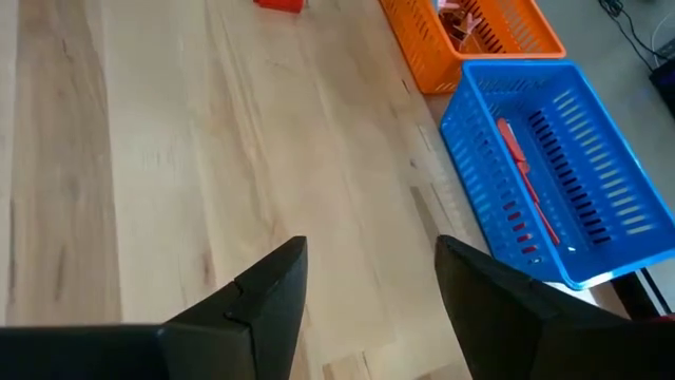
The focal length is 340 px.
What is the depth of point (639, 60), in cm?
222.9
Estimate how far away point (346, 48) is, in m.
0.280
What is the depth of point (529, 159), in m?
0.283
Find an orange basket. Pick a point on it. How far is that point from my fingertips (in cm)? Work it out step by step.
Where the fingertips would meet: pixel (377, 248), depth ~ 10.9 cm
Orange basket: pixel (514, 35), depth ~ 29.7 cm
Forward = object depth - fingertip depth = 29.7 - 10.9 = 18.8 cm
Right of the fingertips ~ 13.8 cm
Down from the fingertips ~ -15.4 cm
Total distance = sqrt(forward**2 + right**2 + down**2) = sqrt(18.8**2 + 13.8**2 + (-15.4)**2) = 27.9 cm
